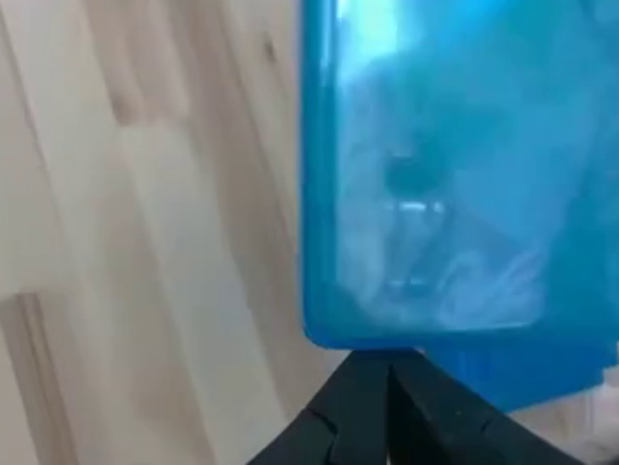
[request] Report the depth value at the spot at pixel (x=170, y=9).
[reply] Its depth is about 36.0 cm.
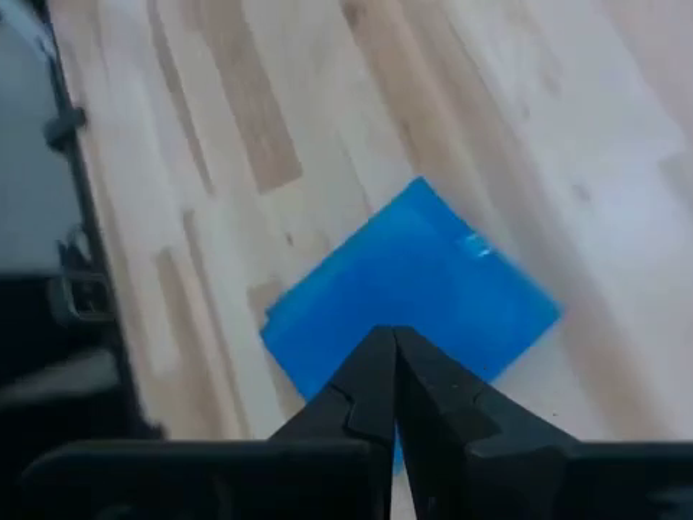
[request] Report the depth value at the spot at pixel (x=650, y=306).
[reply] Its depth is about 31.1 cm.
